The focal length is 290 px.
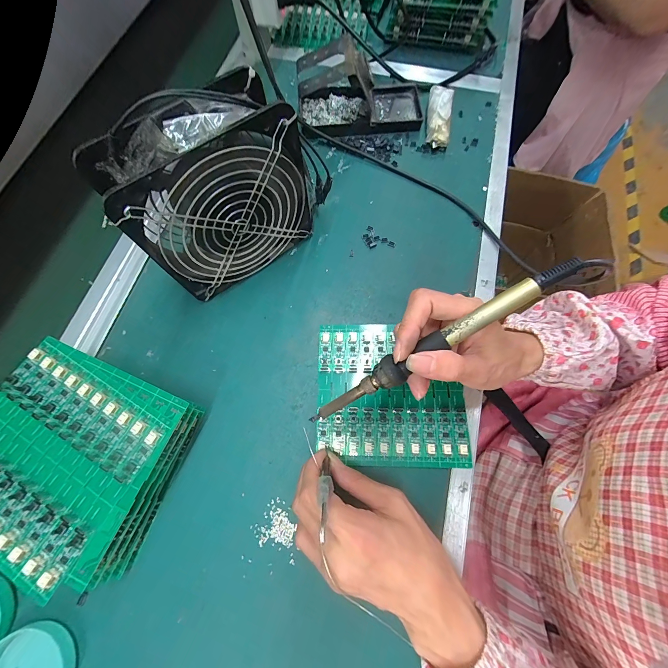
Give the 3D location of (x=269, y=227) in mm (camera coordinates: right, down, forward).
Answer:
(-63, -104, 285)

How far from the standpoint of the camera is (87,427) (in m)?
0.225

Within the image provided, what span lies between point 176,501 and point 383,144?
46.1 centimetres

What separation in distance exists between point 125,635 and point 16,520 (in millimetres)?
126

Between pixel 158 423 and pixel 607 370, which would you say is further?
pixel 607 370

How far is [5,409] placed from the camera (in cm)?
23.1

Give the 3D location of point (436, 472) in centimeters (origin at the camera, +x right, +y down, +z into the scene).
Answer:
(9.2, 12.4, 26.0)

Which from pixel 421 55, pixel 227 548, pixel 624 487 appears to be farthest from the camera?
pixel 421 55

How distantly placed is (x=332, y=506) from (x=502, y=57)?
0.620 m

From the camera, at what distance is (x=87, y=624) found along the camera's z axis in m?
0.235

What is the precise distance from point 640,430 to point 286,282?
317 mm

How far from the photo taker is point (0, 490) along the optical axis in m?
0.211

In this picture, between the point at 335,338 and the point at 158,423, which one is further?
the point at 335,338

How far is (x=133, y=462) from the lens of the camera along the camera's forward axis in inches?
8.57

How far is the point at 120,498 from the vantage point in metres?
0.213

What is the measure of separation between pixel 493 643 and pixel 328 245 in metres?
0.352

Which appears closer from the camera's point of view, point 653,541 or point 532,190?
point 653,541

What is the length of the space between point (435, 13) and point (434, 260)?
0.353m

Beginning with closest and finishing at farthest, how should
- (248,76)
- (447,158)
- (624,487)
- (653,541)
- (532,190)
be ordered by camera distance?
(653,541), (624,487), (248,76), (447,158), (532,190)

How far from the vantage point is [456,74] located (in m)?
0.418

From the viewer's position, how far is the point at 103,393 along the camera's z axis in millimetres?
233

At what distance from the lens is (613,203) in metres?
1.281

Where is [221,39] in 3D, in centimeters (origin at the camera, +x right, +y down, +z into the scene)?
(-16.3, -42.7, 42.1)
